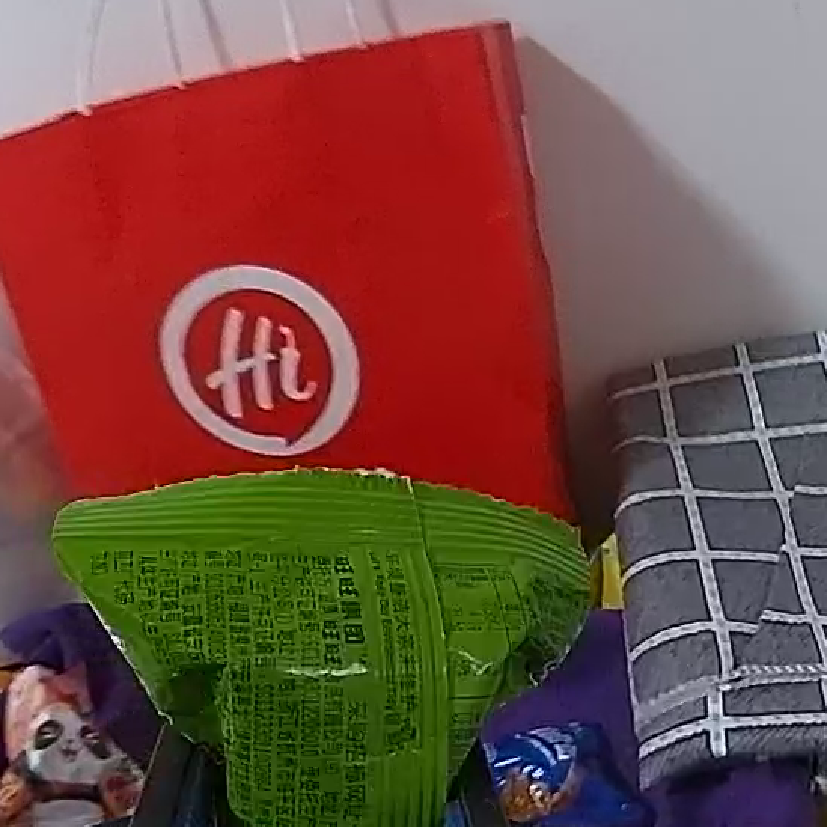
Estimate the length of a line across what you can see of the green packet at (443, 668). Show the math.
Physical size ≈ 4.9 cm
Edge pixels: (227, 784), (589, 590)
Apparent size = sqrt((589 - 227)^2 + (784 - 590)^2) = 411 px
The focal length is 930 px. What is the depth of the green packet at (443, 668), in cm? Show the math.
Distance from the camera = focal length * physical size / apparent size = 930 * 4.9 / 411 = 11.1 cm
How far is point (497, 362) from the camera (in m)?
0.349
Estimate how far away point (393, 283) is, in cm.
34.1
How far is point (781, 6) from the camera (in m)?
0.335
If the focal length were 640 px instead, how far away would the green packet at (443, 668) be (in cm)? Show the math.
Distance from the camera = focal length * physical size / apparent size = 640 * 4.9 / 411 = 7.6 cm
